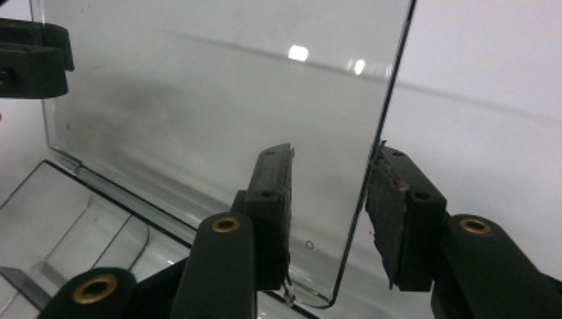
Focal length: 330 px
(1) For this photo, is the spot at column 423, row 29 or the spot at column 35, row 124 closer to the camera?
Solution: spot at column 423, row 29
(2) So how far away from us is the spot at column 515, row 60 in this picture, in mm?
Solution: 197
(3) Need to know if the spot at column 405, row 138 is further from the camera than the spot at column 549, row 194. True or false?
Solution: True.
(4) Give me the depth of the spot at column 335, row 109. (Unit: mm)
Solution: 196
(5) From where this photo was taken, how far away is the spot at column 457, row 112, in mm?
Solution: 190
